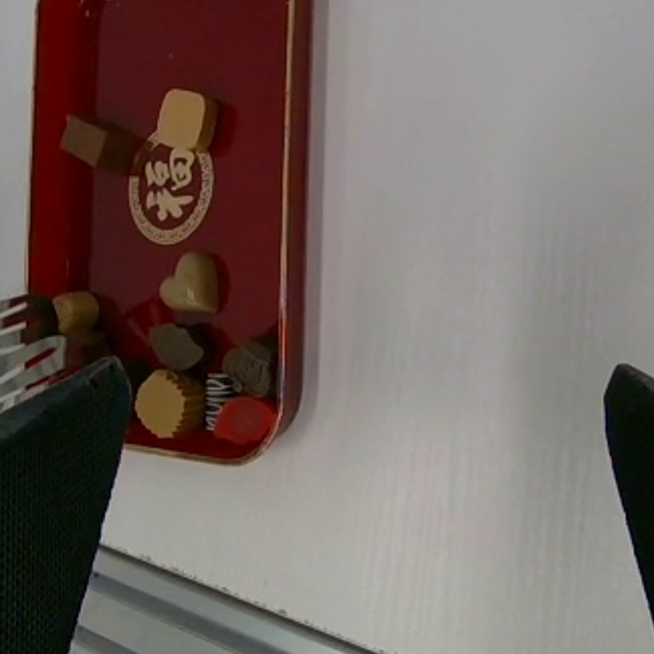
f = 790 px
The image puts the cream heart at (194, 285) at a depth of 13.5 inches.
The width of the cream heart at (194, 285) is 1.0 inches.
